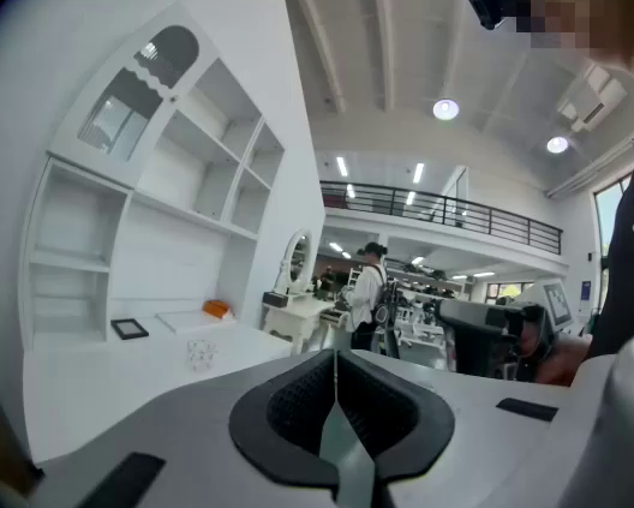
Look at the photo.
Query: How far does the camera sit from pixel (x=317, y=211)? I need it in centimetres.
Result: about 251.7 cm
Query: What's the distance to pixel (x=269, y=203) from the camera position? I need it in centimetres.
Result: about 108.7 cm
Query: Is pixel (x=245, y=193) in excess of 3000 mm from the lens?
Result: no
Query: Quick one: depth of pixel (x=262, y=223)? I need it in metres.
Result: about 1.064 m
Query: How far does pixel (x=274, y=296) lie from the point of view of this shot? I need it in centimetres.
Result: about 160.8 cm
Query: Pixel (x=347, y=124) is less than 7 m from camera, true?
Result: yes
